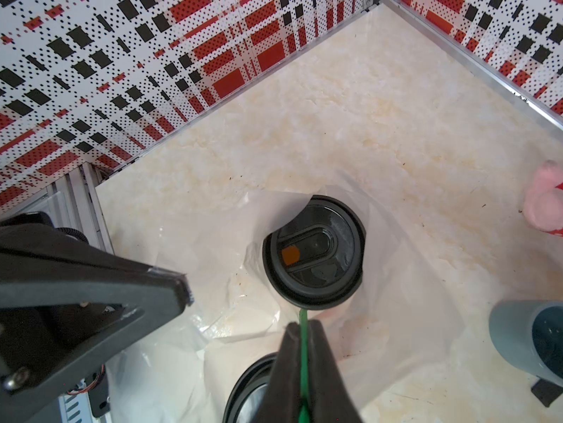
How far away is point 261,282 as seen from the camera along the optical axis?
37.0 centimetres

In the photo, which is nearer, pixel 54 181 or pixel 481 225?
pixel 481 225

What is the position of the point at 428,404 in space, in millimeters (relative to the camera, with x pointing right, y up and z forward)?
(181, -221, 279)

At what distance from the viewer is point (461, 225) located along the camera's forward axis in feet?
1.082

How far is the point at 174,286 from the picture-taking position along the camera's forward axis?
0.348 feet

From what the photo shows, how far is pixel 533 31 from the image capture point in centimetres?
34.5

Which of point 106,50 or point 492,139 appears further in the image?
point 106,50

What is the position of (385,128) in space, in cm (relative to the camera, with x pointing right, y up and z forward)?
(18.7, 13.8, 40.3)

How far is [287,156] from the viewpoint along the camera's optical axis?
42.8cm

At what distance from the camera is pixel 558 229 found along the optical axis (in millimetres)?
261

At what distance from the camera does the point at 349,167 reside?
39.6 cm

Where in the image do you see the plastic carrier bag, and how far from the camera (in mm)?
(404, 289), 322 mm

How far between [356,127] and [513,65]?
12.20 inches

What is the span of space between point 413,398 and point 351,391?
0.317m

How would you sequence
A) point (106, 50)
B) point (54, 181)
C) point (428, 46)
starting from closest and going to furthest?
point (106, 50)
point (428, 46)
point (54, 181)

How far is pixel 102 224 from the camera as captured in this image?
460mm

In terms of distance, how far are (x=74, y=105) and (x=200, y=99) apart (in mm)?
212

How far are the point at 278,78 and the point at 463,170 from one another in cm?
38.0
